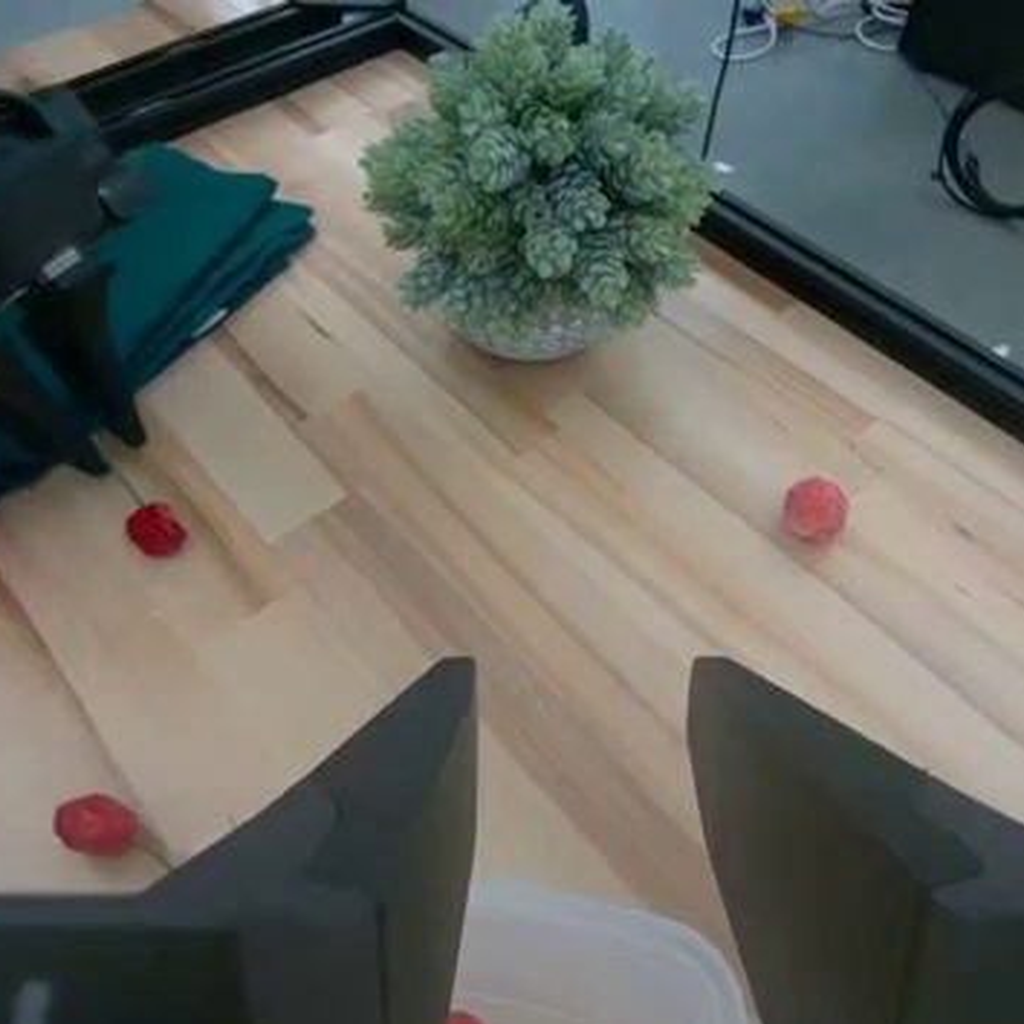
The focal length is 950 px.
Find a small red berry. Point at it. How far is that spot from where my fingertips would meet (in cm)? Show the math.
Where the fingertips would meet: at (600, 688), depth ≈ 10.9 cm
Small red berry: at (94, 822), depth ≈ 30.7 cm
Ahead = object depth − fingertip depth = 30.7 − 10.9 = 19.8 cm
Right of the fingertips ≈ -14.7 cm
Down from the fingertips ≈ 7.8 cm
Distance = √(ahead² + right² + down²) = √(19.8² + (-14.7)² + 7.8²) = 25.9 cm
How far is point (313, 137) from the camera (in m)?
0.585
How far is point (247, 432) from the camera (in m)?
0.440
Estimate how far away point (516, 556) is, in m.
0.396
